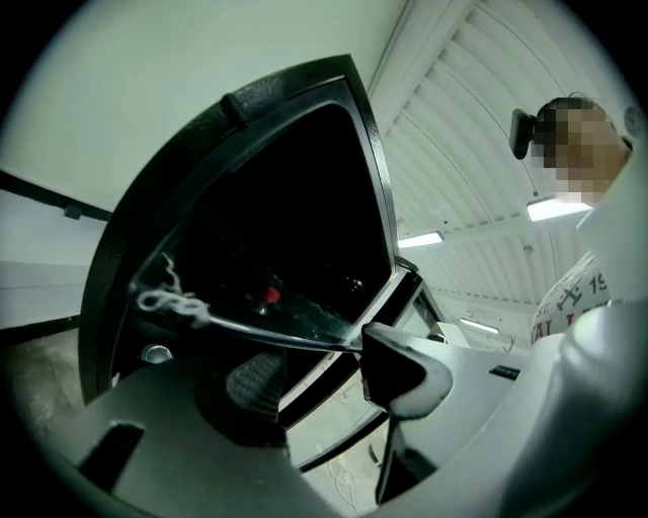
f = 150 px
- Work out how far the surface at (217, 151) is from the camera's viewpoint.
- 6.2 centimeters.
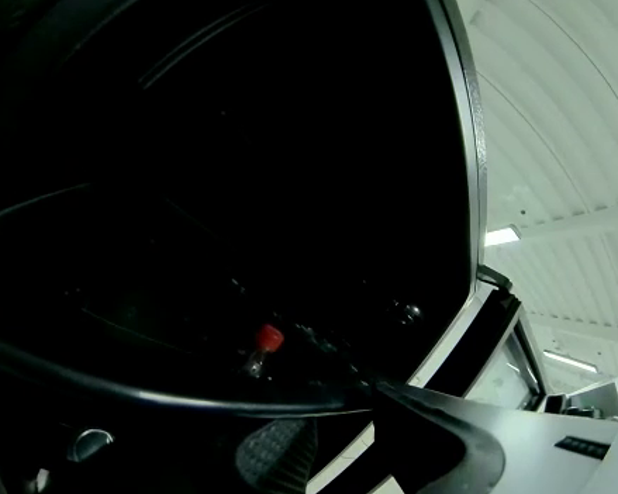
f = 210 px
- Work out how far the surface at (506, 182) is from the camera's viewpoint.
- 162.2 centimeters.
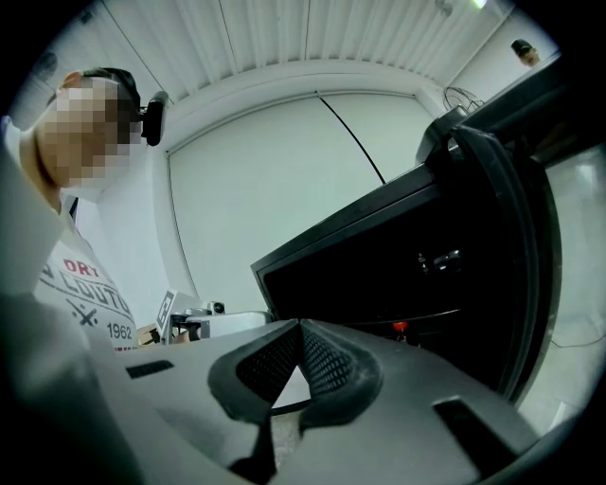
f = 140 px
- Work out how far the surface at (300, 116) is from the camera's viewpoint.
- 109.5 centimeters.
